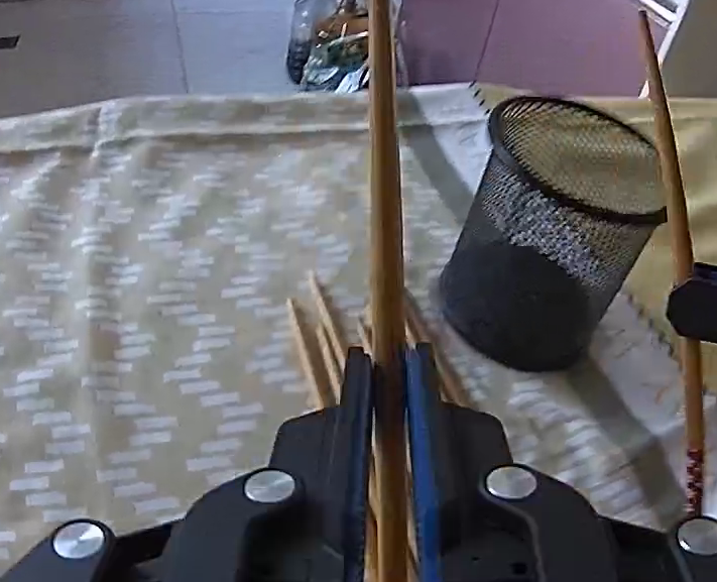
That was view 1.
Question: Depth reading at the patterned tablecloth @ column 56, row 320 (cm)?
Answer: The z-distance from the camera to the patterned tablecloth @ column 56, row 320 is 25.2 cm.

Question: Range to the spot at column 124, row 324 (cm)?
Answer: In camera coordinates, the spot at column 124, row 324 has a depth of 25.9 cm.

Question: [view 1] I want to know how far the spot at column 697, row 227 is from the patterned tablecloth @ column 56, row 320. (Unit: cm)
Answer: A string stretched from the spot at column 697, row 227 to the patterned tablecloth @ column 56, row 320 would measure 39.7 cm.

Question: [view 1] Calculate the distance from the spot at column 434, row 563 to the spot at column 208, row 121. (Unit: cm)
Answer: Straight-line distance, the spot at column 434, row 563 to the spot at column 208, row 121: 33.5 cm.

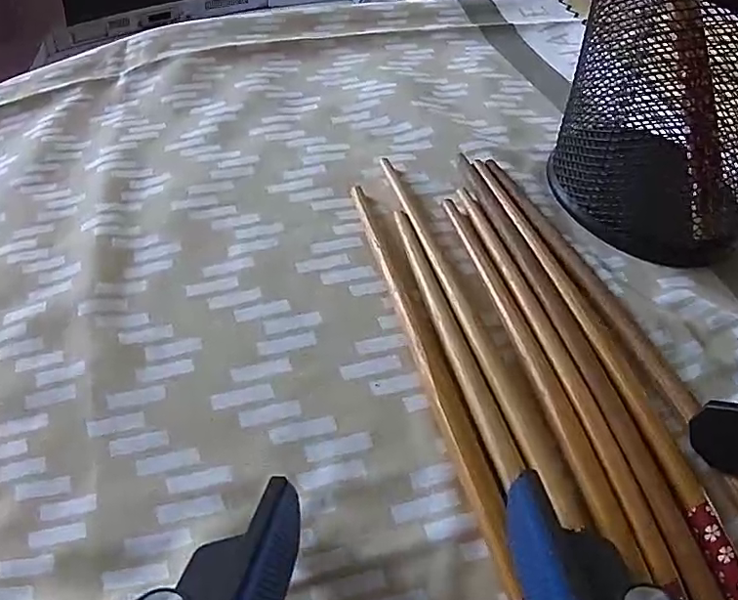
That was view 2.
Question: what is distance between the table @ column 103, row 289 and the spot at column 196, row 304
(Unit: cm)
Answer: A string stretched from the table @ column 103, row 289 to the spot at column 196, row 304 would measure 3.2 cm.

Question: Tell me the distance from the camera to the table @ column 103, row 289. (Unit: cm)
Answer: The table @ column 103, row 289 lies at roughly 17.6 cm from the camera.

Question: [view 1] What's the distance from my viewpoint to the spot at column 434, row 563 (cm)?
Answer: The estimated depth of the spot at column 434, row 563 from the camera is 7.5 cm.

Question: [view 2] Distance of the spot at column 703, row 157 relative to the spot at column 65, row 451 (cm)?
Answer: distance from the spot at column 65, row 451 to the spot at column 703, row 157 is roughly 20.3 cm

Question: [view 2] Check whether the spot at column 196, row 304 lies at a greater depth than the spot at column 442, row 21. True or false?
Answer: false

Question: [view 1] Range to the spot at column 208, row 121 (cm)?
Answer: The image puts the spot at column 208, row 121 at a depth of 36.3 cm.

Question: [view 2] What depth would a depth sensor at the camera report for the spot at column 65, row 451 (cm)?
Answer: The spot at column 65, row 451 has a depth from the camera of 13.8 cm.

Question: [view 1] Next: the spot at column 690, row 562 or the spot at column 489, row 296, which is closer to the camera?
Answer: Comparing the spot at column 690, row 562 and the spot at column 489, row 296, the smaller distance from the camera belongs to the spot at column 690, row 562.

